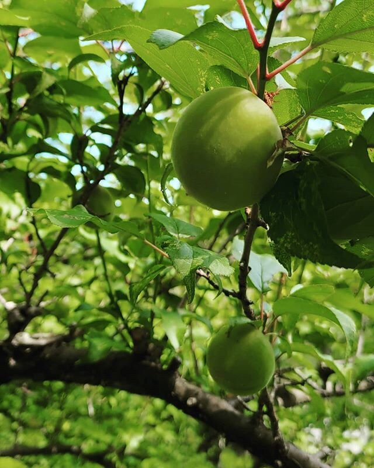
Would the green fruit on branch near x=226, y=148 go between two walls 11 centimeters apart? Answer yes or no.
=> yes
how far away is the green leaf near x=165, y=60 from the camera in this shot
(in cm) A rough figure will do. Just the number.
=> 26
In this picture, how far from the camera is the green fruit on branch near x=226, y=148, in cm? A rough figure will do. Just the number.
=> 24
